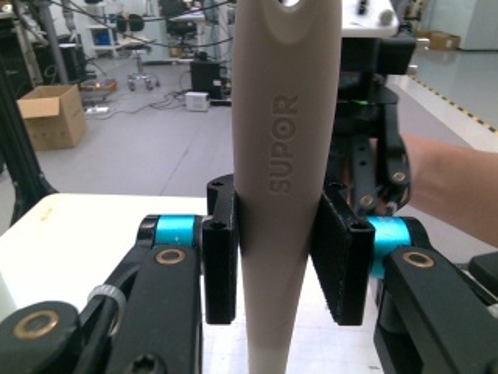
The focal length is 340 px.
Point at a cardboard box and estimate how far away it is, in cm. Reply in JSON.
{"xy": [50, 106], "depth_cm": 224.1}
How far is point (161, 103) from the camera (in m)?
3.306
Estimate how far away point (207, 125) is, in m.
2.779
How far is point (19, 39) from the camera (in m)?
3.048
